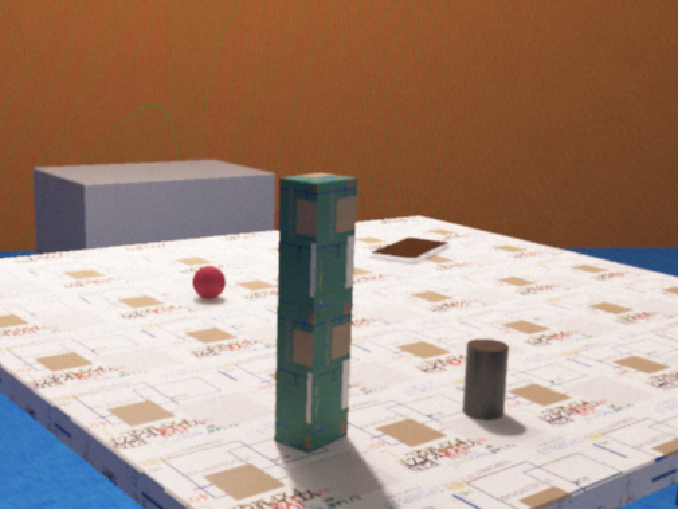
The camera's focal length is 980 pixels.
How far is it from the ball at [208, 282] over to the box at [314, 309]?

45.4 centimetres.

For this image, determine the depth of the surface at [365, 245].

151.8 centimetres.

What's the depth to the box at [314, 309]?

71.7 centimetres.

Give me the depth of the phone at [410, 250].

145.0 centimetres.

